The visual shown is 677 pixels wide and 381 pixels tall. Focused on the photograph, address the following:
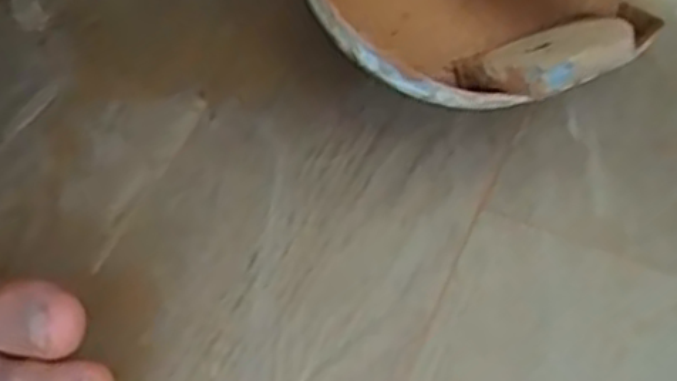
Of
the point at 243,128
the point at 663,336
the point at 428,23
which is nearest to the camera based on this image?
the point at 663,336

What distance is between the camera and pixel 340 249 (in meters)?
0.412

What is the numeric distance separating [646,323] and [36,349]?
24.5 cm

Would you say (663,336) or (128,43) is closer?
(663,336)

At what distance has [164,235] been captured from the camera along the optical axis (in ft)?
1.402

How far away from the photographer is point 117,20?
1.646 ft

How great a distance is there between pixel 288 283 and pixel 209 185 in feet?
0.220

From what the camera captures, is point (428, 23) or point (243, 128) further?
point (243, 128)

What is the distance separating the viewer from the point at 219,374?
15.27 inches

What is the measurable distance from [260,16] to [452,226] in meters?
0.171

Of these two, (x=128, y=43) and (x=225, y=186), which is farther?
(x=128, y=43)

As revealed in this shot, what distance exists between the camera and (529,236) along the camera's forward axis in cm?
40.3

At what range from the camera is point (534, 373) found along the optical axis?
0.369 meters

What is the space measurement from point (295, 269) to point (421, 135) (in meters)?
0.094

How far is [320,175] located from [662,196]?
0.162 meters

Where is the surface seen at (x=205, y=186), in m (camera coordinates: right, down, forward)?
(-0.063, -0.002, 0.437)

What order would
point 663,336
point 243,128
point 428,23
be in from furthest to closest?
point 243,128, point 428,23, point 663,336

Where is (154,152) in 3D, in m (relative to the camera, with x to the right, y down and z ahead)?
(-0.091, -0.019, 0.454)

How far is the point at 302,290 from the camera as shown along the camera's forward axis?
403 mm

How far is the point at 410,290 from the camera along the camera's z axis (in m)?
0.397

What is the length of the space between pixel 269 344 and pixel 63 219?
12.2cm

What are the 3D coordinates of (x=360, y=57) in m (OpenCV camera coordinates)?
(0.009, -0.057, 0.381)

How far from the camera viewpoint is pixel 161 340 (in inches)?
15.71
